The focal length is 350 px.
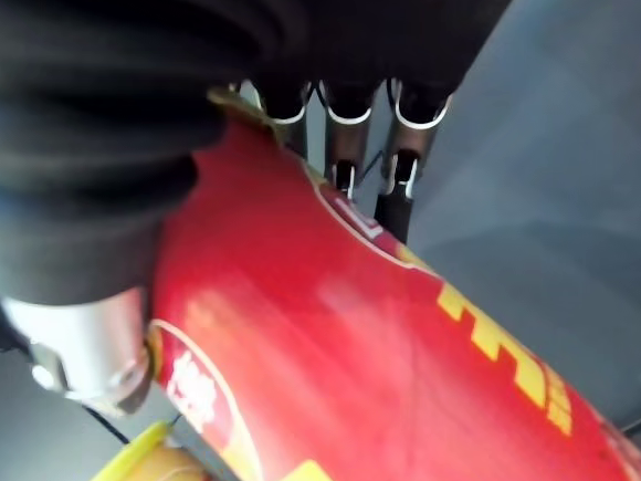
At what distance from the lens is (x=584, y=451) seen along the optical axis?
0.072 metres

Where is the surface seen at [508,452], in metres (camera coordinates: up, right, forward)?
(-0.041, 0.036, 0.066)

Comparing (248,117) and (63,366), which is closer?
(63,366)

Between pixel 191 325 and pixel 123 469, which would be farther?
pixel 123 469

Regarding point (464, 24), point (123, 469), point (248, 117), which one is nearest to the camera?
point (464, 24)

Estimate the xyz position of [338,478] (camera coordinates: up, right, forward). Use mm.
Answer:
(-44, 3, 63)

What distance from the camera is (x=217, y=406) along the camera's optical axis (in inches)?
2.79

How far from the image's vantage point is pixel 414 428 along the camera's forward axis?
65mm

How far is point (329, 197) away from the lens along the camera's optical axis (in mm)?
91

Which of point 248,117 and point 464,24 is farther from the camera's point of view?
point 248,117

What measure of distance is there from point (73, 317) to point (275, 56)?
57 millimetres

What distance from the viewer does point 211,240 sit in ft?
0.251

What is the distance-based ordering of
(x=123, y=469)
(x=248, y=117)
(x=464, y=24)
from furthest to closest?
(x=123, y=469), (x=248, y=117), (x=464, y=24)

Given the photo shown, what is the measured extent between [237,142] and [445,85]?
0.052m

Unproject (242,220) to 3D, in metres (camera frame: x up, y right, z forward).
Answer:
(0.004, -0.018, 0.079)

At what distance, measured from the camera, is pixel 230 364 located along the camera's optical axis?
6.9 cm

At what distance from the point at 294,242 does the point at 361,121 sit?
0.165 ft

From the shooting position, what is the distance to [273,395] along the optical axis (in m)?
0.067

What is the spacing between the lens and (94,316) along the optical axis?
0.060 m

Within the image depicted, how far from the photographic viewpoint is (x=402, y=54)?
71mm

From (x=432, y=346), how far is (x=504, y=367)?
0.059 ft

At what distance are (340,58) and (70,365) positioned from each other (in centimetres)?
7.9
